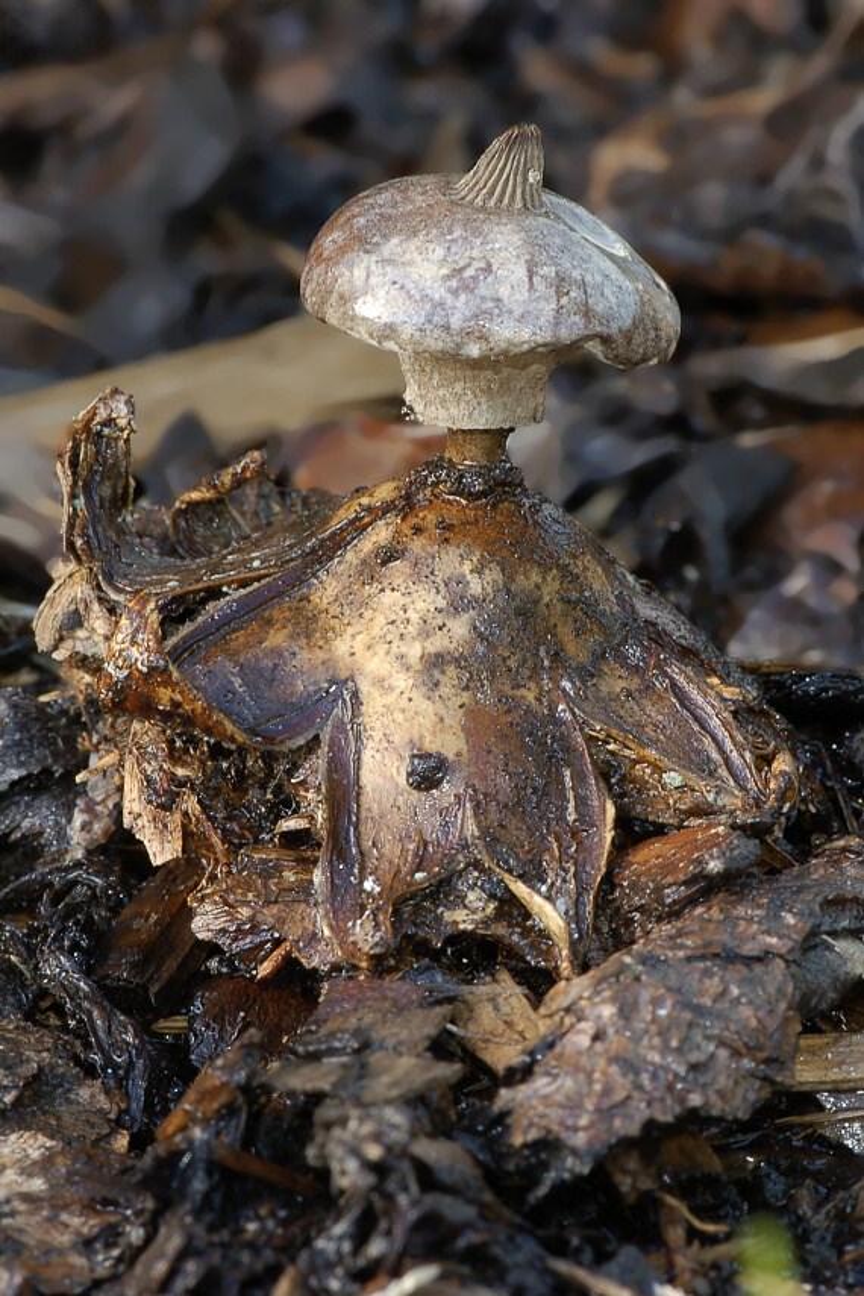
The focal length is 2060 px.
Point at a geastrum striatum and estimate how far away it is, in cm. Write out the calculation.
Location: (420, 611)
Endpoints: (390, 951), (450, 181)
Size in pixels = sqrt((450 - 390)^2 + (951 - 181)^2) = 772 px
True size: about 5.2 cm
Distance = focal length * true size / size in pixels = 2060 * 5.2 / 772 = 13.9 cm
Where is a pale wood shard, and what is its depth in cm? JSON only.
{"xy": [497, 1020], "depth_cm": 12.9}
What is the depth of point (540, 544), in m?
0.141
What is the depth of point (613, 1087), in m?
0.118
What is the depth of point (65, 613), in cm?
15.5
